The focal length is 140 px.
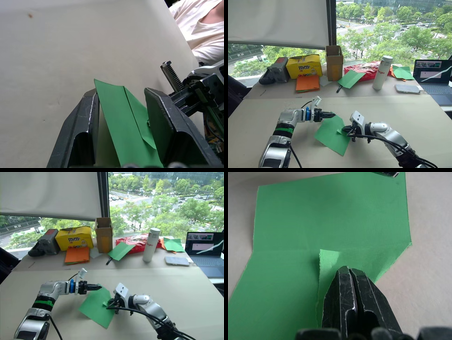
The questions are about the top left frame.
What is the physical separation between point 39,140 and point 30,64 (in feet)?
0.17

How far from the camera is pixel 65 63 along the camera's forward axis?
117 mm

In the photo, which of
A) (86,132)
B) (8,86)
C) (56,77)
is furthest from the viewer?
(56,77)

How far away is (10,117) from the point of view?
7.9 centimetres

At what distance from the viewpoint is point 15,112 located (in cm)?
8.1

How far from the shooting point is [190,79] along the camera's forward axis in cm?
18.6

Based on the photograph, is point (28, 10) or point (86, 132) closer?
point (86, 132)

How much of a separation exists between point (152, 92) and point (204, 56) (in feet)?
2.75

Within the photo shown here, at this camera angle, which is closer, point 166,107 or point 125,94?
point 166,107

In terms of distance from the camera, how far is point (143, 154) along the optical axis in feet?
0.42

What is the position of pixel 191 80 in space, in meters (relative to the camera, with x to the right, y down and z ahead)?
(0.107, -0.005, 0.185)

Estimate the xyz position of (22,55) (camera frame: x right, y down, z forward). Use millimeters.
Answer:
(-63, -20, 96)

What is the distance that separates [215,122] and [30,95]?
0.636ft

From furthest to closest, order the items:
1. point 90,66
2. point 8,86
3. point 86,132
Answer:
point 90,66 → point 8,86 → point 86,132

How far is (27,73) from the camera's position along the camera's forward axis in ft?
0.31

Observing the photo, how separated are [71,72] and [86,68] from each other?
18 millimetres

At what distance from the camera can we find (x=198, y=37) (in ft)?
2.67

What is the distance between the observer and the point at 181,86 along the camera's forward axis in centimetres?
19.1

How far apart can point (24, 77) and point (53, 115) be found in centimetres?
3.2

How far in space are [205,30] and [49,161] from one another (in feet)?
3.35

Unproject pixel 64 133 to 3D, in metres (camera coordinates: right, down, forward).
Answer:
(-0.021, 0.022, 0.060)

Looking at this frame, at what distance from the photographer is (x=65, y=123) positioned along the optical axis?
0.07m
